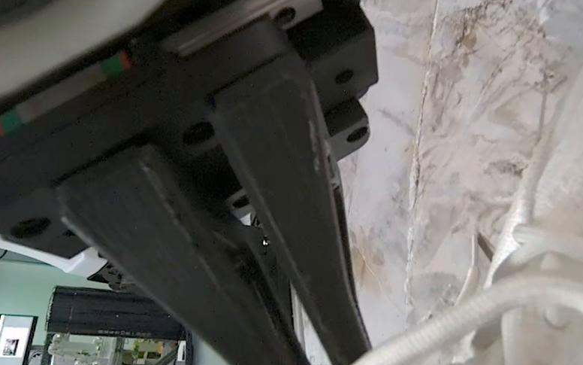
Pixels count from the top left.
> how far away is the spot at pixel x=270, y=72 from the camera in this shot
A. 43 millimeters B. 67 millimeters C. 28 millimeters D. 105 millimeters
D
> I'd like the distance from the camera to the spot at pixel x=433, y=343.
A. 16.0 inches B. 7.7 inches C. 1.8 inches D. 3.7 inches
D
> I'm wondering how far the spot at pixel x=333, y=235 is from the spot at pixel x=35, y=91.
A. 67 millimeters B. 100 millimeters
A
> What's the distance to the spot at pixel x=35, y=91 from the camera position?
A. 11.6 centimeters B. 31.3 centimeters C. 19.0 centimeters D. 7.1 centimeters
A
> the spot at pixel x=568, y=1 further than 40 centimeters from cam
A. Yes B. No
B
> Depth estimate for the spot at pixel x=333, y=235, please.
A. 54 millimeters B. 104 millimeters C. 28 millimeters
B
